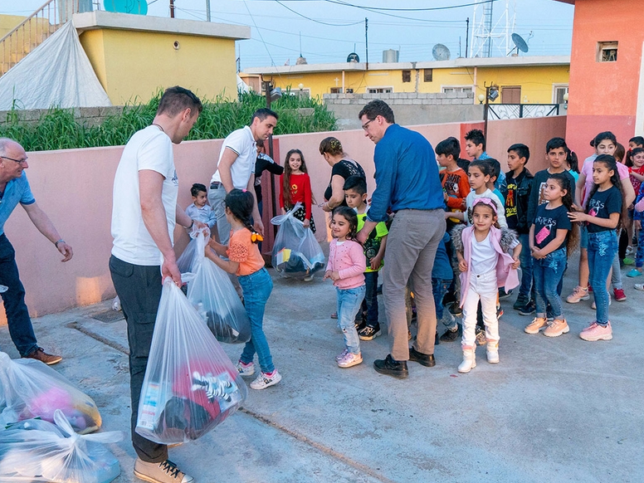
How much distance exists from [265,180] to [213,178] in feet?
3.34

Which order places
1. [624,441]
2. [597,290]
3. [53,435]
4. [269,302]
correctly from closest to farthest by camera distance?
[53,435] → [624,441] → [597,290] → [269,302]

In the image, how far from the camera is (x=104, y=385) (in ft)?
13.1

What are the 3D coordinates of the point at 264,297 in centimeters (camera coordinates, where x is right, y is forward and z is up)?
(-36, 384, -35)

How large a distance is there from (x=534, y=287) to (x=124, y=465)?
12.1ft

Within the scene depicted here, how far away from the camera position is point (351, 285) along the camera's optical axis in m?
4.14

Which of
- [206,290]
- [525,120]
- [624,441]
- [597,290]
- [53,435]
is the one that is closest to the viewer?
[53,435]

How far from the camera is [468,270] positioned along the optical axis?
168 inches

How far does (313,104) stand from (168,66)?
3252mm

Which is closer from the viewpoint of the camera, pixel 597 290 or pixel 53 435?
pixel 53 435

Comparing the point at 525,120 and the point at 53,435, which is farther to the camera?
the point at 525,120

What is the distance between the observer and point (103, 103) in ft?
33.5

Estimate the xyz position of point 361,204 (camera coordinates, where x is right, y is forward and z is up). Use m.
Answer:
(0.29, 4.63, 0.28)

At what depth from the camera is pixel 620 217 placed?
16.3ft

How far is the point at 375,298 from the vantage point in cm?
486

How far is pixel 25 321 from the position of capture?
4216 mm

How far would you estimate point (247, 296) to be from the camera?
3.83m

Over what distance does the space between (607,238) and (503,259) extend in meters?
1.14

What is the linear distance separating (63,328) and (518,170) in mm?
4007

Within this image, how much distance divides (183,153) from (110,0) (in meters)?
7.51

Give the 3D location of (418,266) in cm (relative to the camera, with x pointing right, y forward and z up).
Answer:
(63, 408, -17)

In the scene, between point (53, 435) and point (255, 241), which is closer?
point (53, 435)

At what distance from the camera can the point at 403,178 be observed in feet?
12.7
